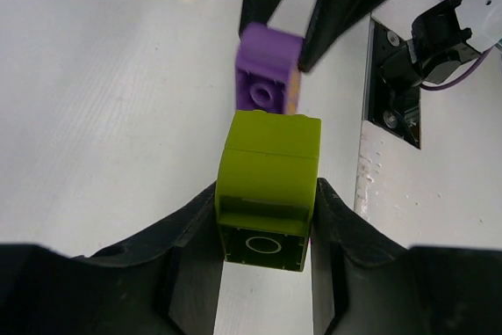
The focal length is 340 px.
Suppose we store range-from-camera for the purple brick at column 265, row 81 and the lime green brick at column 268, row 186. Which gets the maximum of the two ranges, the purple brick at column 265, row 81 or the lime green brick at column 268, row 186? the purple brick
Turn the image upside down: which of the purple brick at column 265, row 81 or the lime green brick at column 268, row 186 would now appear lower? the purple brick
